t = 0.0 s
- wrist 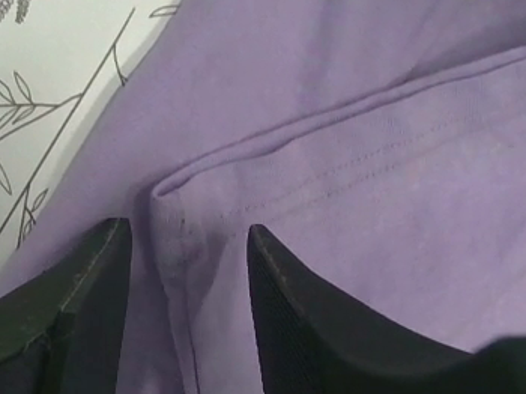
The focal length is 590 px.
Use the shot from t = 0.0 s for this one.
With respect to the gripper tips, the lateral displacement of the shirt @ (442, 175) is 8.1 cm right.
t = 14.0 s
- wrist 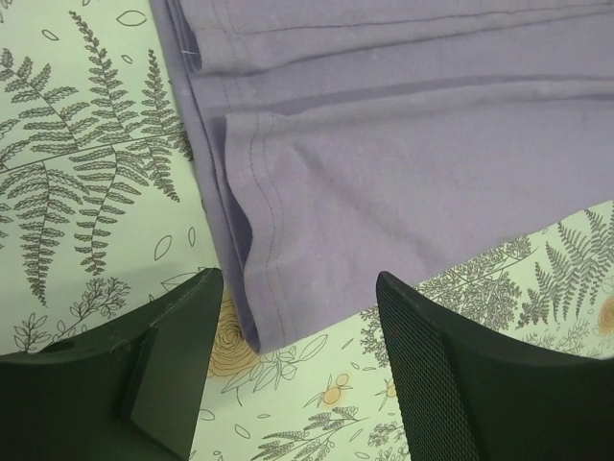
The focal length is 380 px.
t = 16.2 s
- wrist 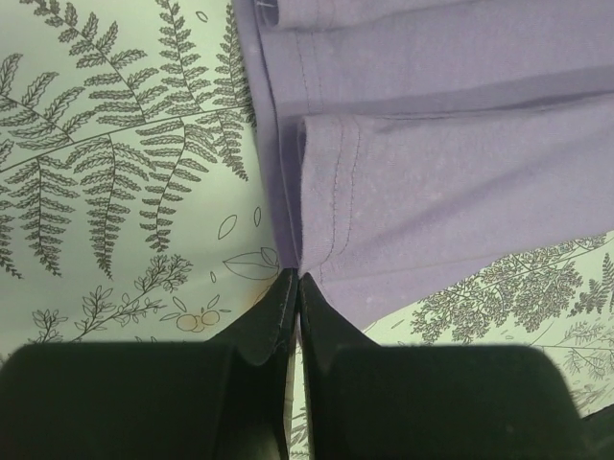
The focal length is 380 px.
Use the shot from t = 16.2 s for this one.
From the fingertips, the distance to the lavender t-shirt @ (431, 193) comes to 7.5 cm.
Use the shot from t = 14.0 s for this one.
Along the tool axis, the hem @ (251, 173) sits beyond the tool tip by 4.7 cm.
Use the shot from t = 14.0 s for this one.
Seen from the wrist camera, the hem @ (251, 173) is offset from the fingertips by 2.0 cm left.
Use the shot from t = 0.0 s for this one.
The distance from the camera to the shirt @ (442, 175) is 18.6 cm.
